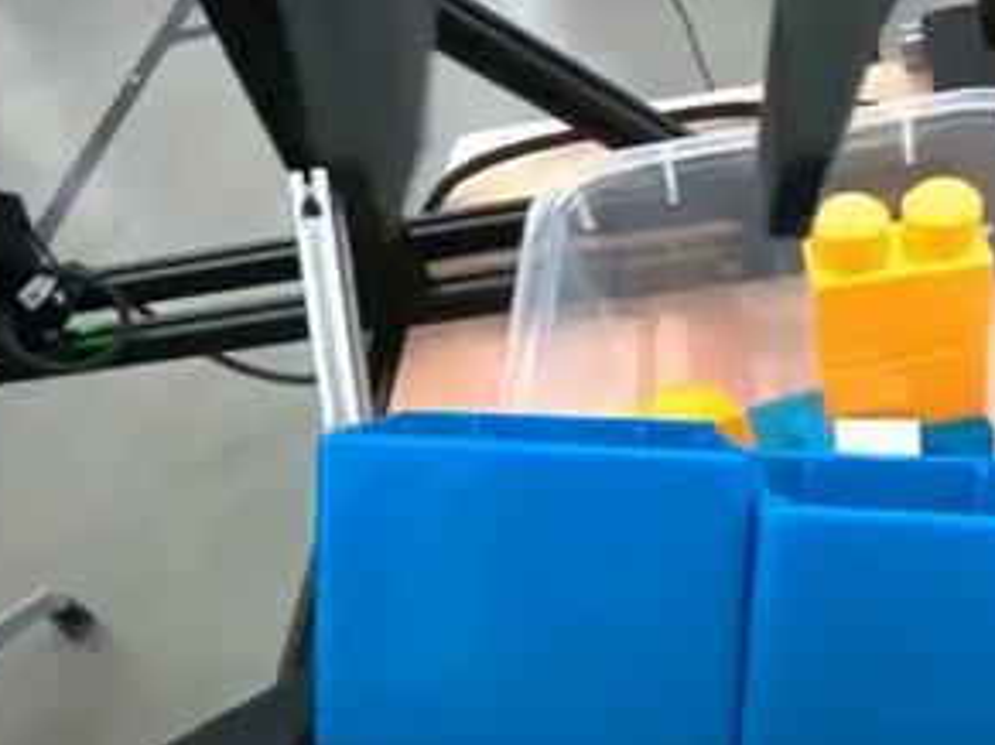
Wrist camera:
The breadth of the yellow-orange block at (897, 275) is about 6.4 centimeters.
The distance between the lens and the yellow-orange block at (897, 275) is 39.6 centimeters.
